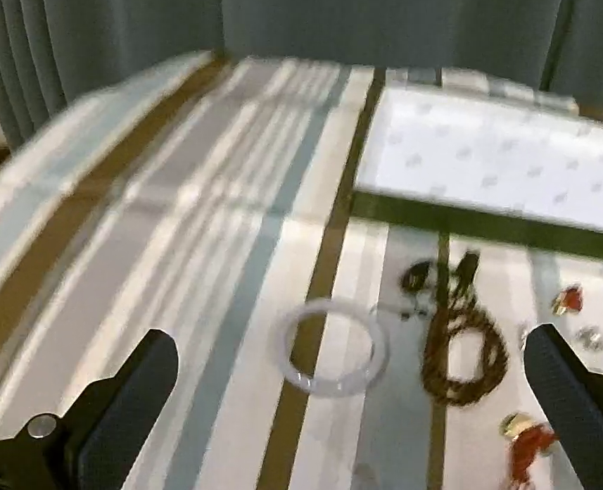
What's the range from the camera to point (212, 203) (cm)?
36.9

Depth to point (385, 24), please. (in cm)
73.8

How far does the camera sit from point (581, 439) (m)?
0.071

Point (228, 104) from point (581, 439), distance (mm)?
498

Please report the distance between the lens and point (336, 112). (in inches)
18.8

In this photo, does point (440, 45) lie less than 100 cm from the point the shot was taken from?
Yes

